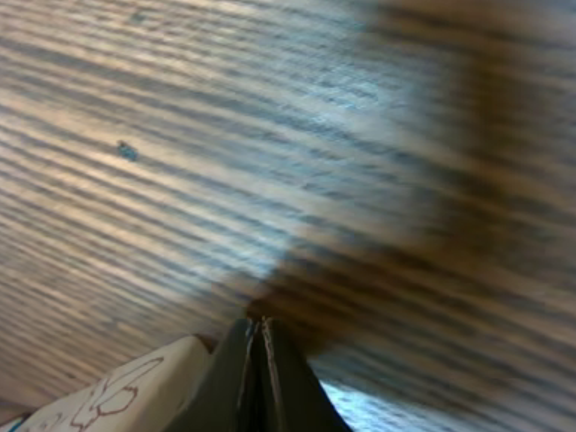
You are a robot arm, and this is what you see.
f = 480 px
How far apart are the fingertips and the pale wooden block seen at (131, 402)?
2.5 centimeters
